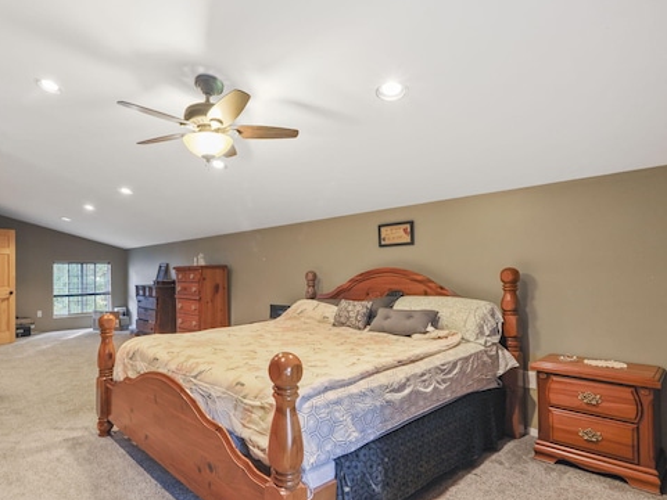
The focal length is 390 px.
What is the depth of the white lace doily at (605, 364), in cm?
241.8
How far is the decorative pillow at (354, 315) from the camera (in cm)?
345.7
